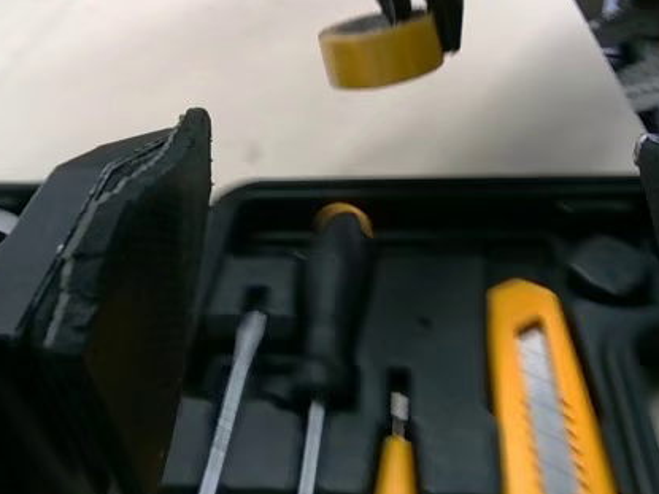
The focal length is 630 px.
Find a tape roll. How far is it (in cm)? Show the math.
Location: (370, 51)
Opposite edges: (324, 63), (437, 35)
Apparent size = √((437 − 324)² + (63 − 35)²) = 116 px
Real size ≈ 4.8 cm
Depth = focal length × real size ÷ apparent size = 630 × 4.8 ÷ 116 = 26.1 cm
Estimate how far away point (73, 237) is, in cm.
6.2
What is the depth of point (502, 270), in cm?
23.7
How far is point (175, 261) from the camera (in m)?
0.078
